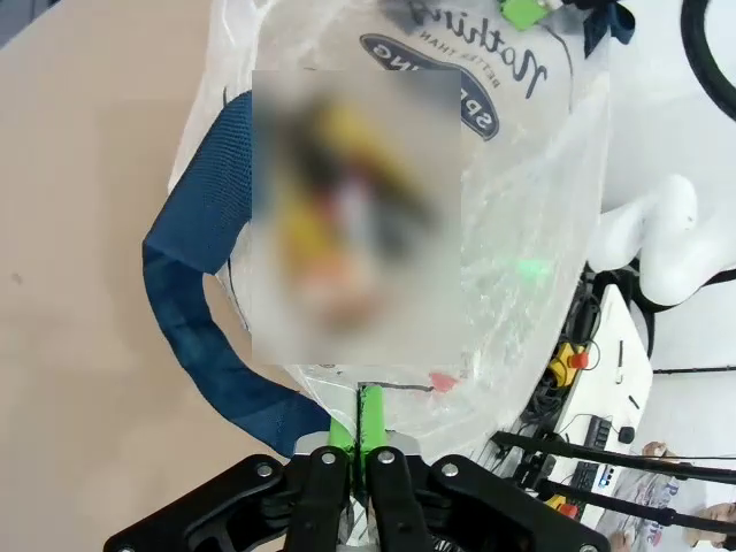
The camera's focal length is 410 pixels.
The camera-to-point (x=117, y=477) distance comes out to 32.9 centimetres.
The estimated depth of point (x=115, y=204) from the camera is 33.4 centimetres.
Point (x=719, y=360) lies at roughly 149.2 centimetres from the camera.
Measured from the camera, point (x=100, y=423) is 32.4 centimetres away.
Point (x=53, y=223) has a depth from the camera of 29.8 centimetres.
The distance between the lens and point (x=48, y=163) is 29.1 centimetres.
